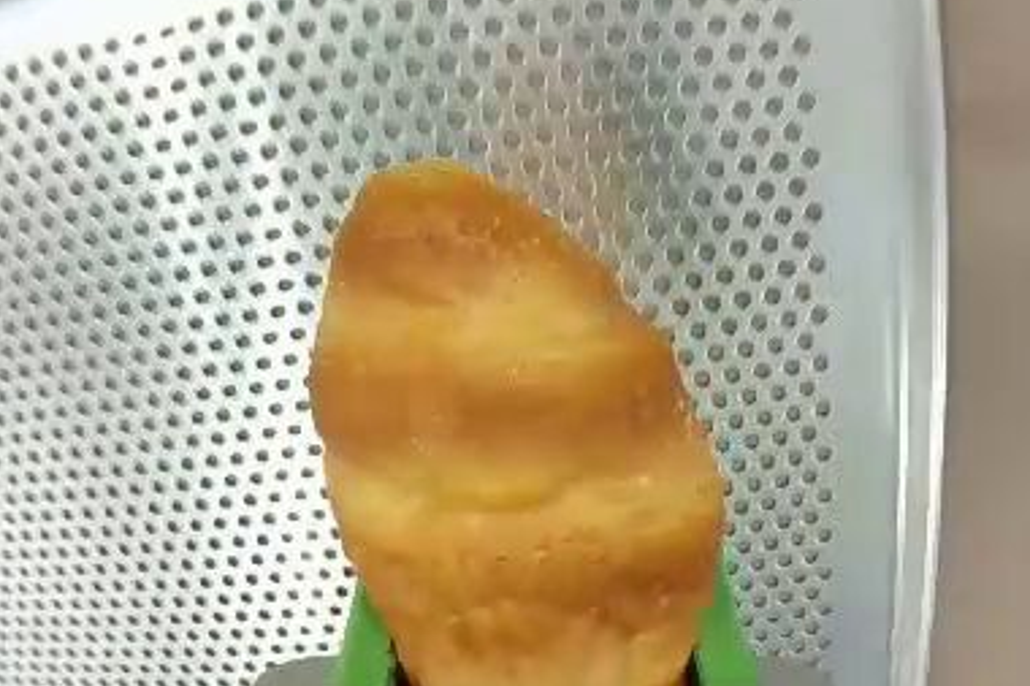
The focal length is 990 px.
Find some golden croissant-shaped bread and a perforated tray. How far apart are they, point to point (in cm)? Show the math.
Golden croissant-shaped bread: pixel (519, 459), depth ≈ 11.0 cm
Perforated tray: pixel (6, 234), depth ≈ 25.3 cm
Offset across the image ≈ 15.6 cm
Depth offset = 25.3 - 11.0 = 14.3 cm
Distance = √(offset across the image² + depth offset²) = √(15.6² + 14.3²) = 21.2 cm
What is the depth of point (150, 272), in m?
0.26
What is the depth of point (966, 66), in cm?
22.6
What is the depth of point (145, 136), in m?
0.24
